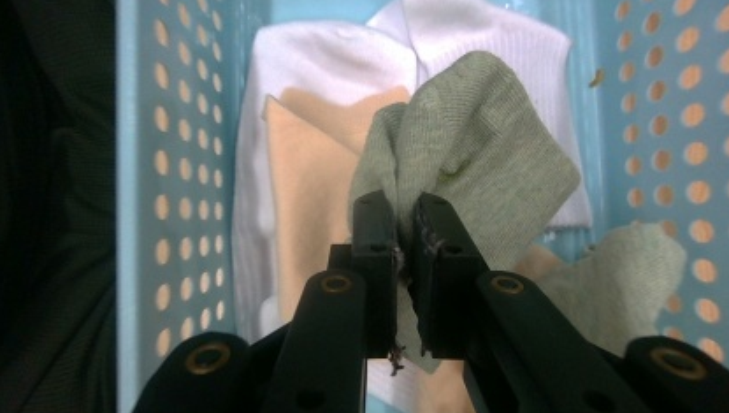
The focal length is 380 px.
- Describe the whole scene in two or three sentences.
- Seen from above, a black gripper pinches a grey-green knitted item that looks like a sock. Below it, white and peach fabric items lie in a light blue plastic basket with rows of round holes in its sides. Dark fabric or a similar dark surface fills the area to the left of the basket.
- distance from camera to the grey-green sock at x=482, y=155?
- ~0.119 m.
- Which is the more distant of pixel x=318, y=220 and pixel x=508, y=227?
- Pixel x=318, y=220.
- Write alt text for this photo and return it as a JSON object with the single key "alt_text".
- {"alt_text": "A black two-jawed gripper holding a grey-green knitted item above white and peach fabric items in a light blue basket with round holes."}
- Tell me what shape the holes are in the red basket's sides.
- Round, but the basket is light blue.
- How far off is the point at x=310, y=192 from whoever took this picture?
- ~0.162 m.
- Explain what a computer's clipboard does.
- It temporarily holds copied or cut data so that you can paste it somewhere else.
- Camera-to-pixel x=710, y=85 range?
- ~0.144 m.
